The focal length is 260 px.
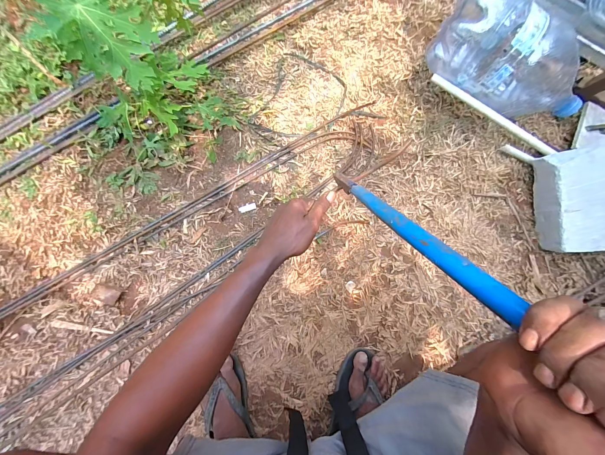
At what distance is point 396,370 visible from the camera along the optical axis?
641mm

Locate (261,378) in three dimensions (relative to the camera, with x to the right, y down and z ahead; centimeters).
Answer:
(-9.8, 36.0, 61.5)

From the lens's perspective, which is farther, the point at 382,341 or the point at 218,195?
the point at 218,195

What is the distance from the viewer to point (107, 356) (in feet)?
2.16

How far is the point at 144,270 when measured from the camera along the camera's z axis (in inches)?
26.71

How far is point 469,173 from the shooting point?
0.76m

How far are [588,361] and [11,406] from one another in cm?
103.8

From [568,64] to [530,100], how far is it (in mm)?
124

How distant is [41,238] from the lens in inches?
26.17

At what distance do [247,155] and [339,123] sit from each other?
301 mm

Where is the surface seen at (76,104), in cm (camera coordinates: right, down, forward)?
(-65.1, -35.3, 74.5)

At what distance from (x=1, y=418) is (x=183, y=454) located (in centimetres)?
62.7

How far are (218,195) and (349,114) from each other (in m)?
0.47

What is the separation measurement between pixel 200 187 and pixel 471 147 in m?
0.81

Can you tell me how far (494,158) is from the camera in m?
0.77

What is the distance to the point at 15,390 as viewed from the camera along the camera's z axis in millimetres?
630

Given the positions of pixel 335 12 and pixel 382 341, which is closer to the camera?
pixel 382 341

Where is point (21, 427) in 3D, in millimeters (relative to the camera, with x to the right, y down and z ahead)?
(-671, 477, 615)

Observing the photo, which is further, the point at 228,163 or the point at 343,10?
the point at 343,10

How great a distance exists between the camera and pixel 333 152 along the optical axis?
78.3 centimetres

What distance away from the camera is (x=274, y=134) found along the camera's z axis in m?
0.76
